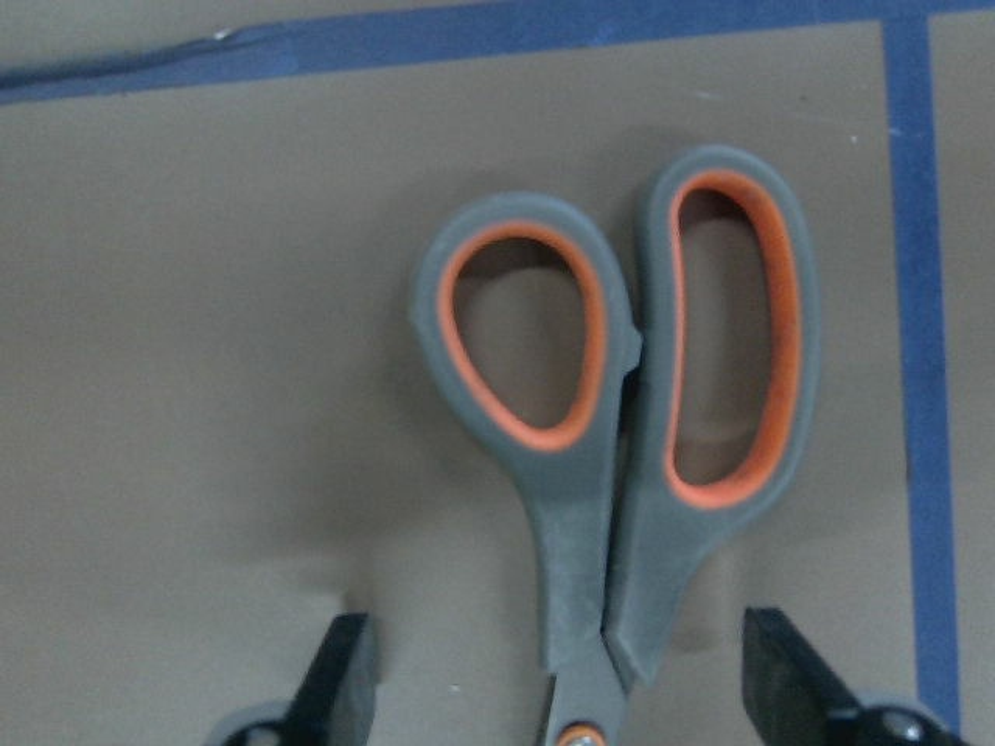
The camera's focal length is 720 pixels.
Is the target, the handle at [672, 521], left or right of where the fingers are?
right
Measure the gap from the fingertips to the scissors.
1.3 in
